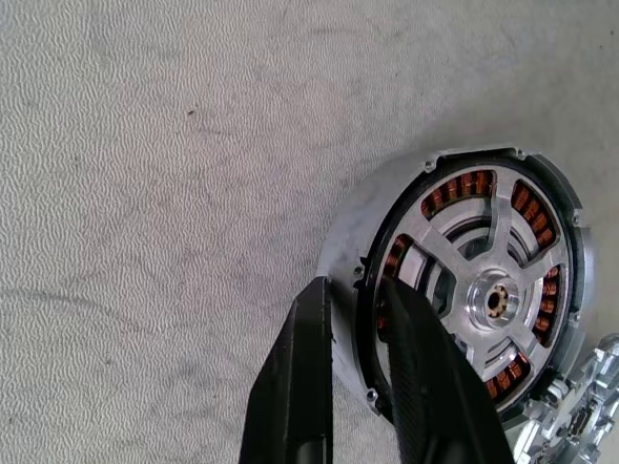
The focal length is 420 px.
Could you check which is nearer to the camera, the point at (517,57) or the point at (550,425)?
Options: the point at (517,57) | the point at (550,425)
Answer:
the point at (550,425)
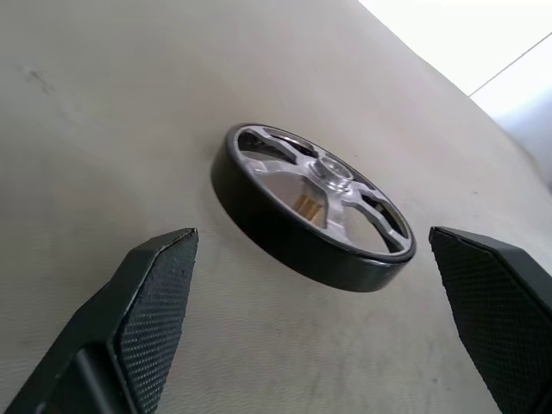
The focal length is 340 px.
Could you check which is nearer to the camera, the point at (454,316) or the point at (345,241)?
Options: the point at (454,316) | the point at (345,241)
Answer:
the point at (454,316)
